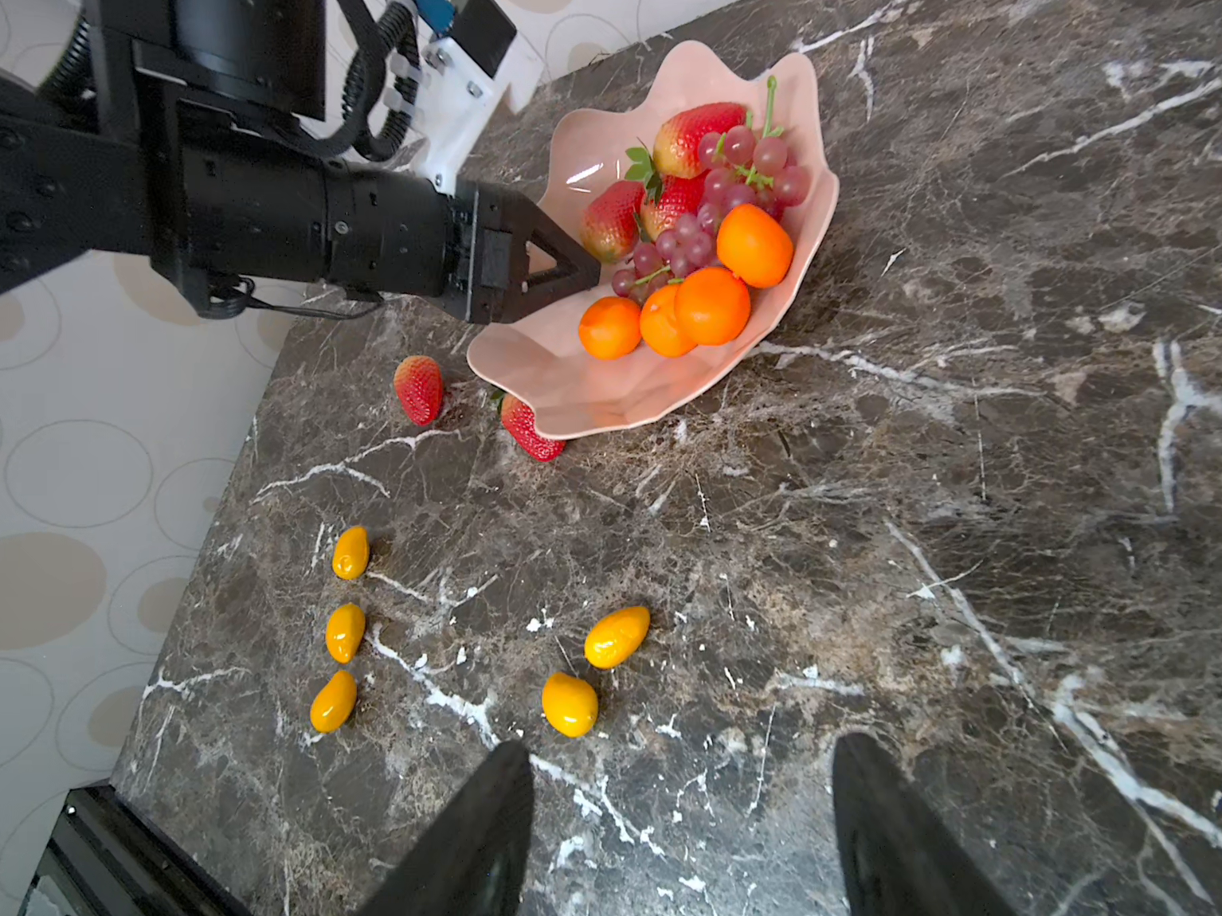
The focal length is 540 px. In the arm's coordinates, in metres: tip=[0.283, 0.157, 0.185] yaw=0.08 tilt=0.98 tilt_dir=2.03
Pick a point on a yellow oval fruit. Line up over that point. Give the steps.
Yellow oval fruit: at (617, 634)
Where the gripper would land: (868, 729)
Error right in the picture ≈ -0.120 m
Error up in the picture ≈ 0.043 m
Picture right, in the arm's axes = (cos(yaw), sin(yaw)) = (cos(0.08), sin(0.08)) = (0.997, 0.080)
Picture up, in the arm's axes = (-sin(yaw), cos(yaw)) = (-0.080, 0.997)
Move = error right · picture right + error up · picture up = -0.120 · (0.997, 0.080) + 0.043 · (-0.080, 0.997) = (-0.123, 0.033) m
New position = tip + move = (0.283, 0.157) + (-0.123, 0.033) = (0.160, 0.190) m
Length of the move = √((-0.123)² + 0.033²) = 0.127 m
Lined up before moving (within 0.02 m)? 0.127 ≥ 0.02, so no
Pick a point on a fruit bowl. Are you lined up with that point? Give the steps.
Fruit bowl: at (585, 395)
Where the gripper would land: (868, 729)
Error right in the picture ≈ -0.139 m
Error up in the picture ≈ 0.177 m
Picture right, in the arm's axes = (cos(yaw), sin(yaw)) = (cos(0.08), sin(0.08)) = (0.997, 0.080)
Picture up, in the arm's axes = (-sin(yaw), cos(yaw)) = (-0.080, 0.997)
Move = error right · picture right + error up · picture up = -0.139 · (0.997, 0.080) + 0.177 · (-0.080, 0.997) = (-0.153, 0.165) m
New position = tip + move = (0.283, 0.157) + (-0.153, 0.165) = (0.130, 0.322) m
Length of the move = √((-0.153)² + 0.165²) = 0.225 m
Lined up (within 0.02 m)? 0.225 ≥ 0.02, so no
